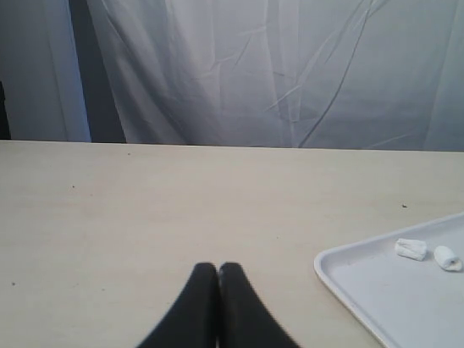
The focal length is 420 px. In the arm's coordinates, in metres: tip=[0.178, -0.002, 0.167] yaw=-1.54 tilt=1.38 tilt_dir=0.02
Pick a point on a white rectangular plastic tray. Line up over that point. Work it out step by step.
White rectangular plastic tray: at (422, 310)
Where the gripper would land: below the picture
Gap right in the picture ≈ 0.182 m
Gap up in the picture ≈ 0.169 m
Picture right, in the arm's axes = (cos(yaw), sin(yaw)) = (cos(-1.54), sin(-1.54)) = (0.031, -1.000)
Picture up, in the arm's axes = (-sin(yaw), cos(yaw)) = (1.000, 0.031)
Move = gap right * picture right + gap up * picture up = 0.182 * (0.031, -1.000) + 0.169 * (1.000, 0.031) = (0.175, -0.177) m
Goal = tip + move = (0.178, -0.002) + (0.175, -0.177) = (0.353, -0.179) m
Distance to move = sqrt(0.175^2 + (-0.177)^2) = 0.249 m
Already lined up (within 0.02 m)? 0.249 >= 0.02, so no
